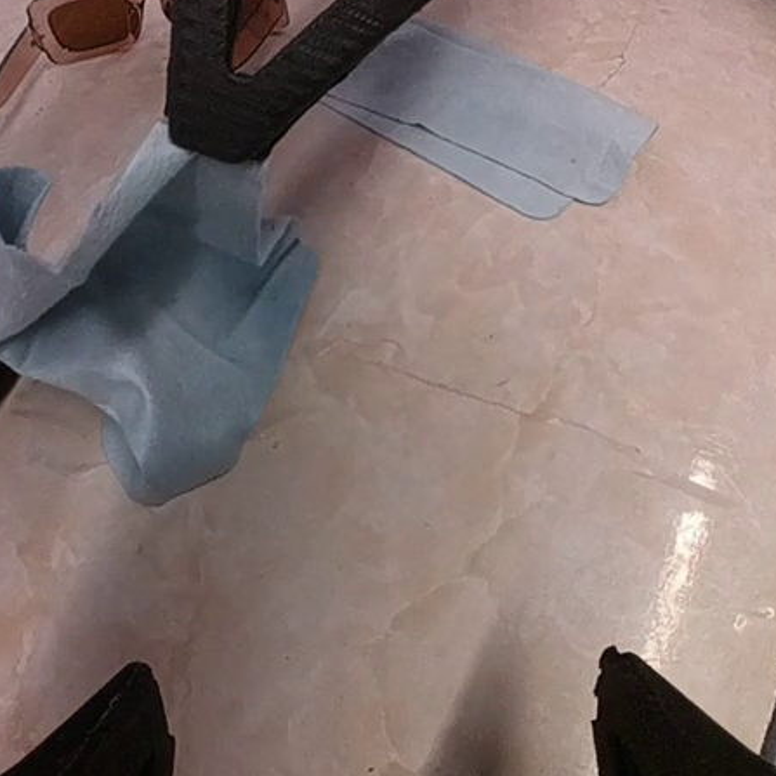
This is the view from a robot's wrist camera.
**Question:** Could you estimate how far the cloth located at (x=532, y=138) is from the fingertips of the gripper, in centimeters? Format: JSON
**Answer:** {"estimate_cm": 19.2}

